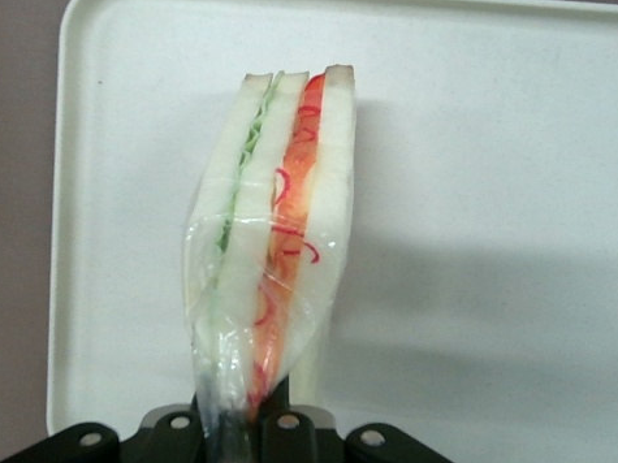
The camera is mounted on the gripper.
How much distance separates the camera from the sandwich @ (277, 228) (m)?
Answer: 0.139 m
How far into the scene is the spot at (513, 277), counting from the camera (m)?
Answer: 0.247 m
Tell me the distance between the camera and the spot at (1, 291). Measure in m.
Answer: 0.273 m
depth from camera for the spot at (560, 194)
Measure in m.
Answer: 0.239 m
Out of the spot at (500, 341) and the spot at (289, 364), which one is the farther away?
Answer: The spot at (500, 341)
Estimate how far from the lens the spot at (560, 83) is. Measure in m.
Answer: 0.231 m
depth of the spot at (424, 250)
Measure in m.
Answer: 0.248 m
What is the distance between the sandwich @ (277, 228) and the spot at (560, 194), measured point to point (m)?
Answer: 0.161 m
